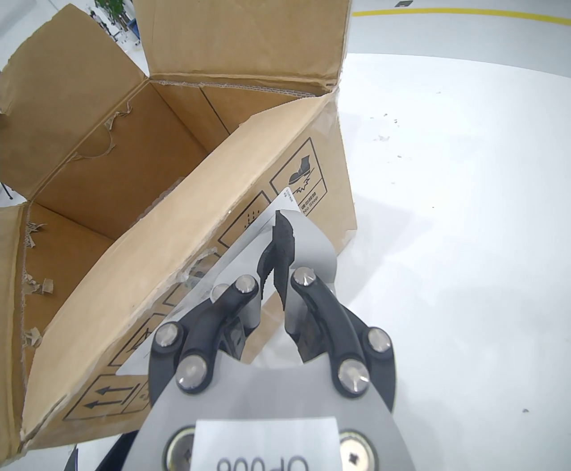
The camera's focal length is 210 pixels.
Q: distance pixel 229,333 and pixel 468,393
[a] 19.5 centimetres
[b] 40.1 centimetres
A: a
Q: Which one's further back, pixel 229,333 or pixel 320,69?
[a] pixel 320,69
[b] pixel 229,333
A: a
Q: Is pixel 468,393 nearer the camera than pixel 416,255, or is it the reverse?
[a] pixel 468,393
[b] pixel 416,255
A: a
Q: How far off is pixel 476,423 from whoever took this picture?
[a] 7.7 centimetres
[b] 13.4 centimetres
A: b
